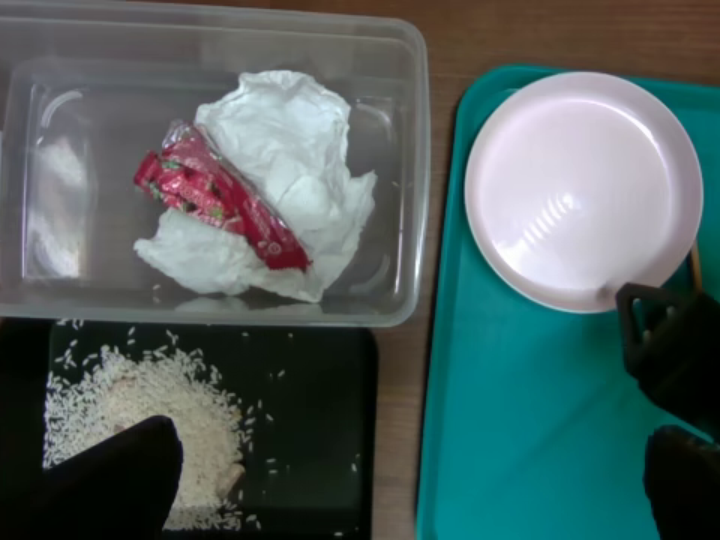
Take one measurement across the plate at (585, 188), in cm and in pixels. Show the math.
Real span: about 18.5 cm
Opposite edges: (477, 241), (689, 139)
Span in the image = sqrt((689 - 477)^2 + (241 - 139)^2) = 235 px
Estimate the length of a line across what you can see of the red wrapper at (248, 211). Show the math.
Real span: about 11.7 cm
Opposite edges: (161, 153), (300, 246)
Span in the image = sqrt((300 - 161)^2 + (246 - 153)^2) = 167 px
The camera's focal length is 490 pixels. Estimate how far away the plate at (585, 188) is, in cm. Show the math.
Depth = focal length * real span / span in the image = 490 * 18.5 / 235 = 38.6 cm
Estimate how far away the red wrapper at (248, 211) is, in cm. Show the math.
Depth = focal length * real span / span in the image = 490 * 11.7 / 167 = 34.3 cm
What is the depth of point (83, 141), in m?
0.379
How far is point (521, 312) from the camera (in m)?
0.393
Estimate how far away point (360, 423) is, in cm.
38.5
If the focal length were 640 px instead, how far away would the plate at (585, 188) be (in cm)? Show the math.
Depth = focal length * real span / span in the image = 640 * 18.5 / 235 = 50.4 cm
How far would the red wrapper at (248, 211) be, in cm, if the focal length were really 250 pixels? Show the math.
Depth = focal length * real span / span in the image = 250 * 11.7 / 167 = 17.5 cm
